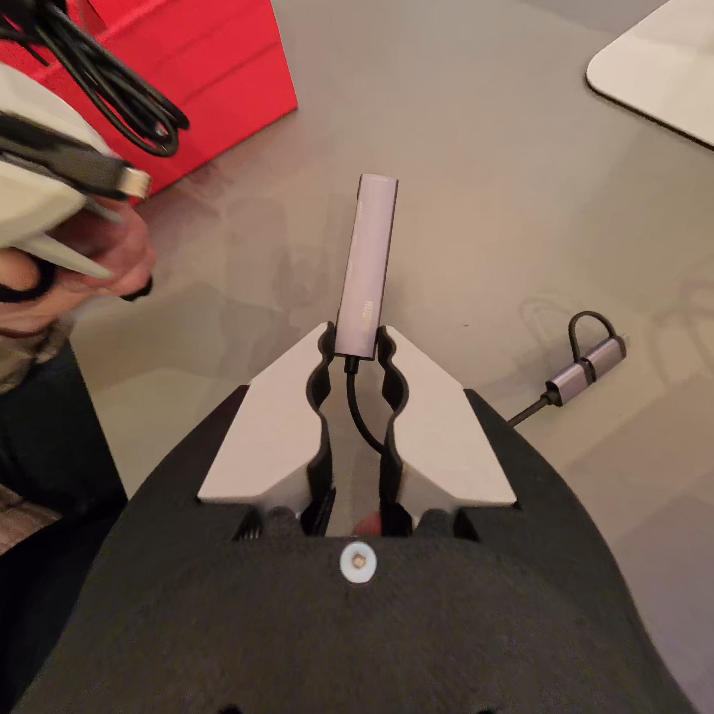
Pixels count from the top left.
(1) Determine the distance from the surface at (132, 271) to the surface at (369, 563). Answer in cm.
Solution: About 21.9 centimetres apart.
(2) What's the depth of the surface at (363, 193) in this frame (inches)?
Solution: Roughly 6.5 inches.
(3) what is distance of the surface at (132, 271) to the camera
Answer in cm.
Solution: Depth: 19.0 centimetres.
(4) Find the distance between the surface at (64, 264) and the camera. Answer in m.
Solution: I'd estimate 0.129 metres.
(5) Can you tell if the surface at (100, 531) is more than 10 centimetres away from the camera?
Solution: yes
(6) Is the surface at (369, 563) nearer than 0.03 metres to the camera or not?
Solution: no
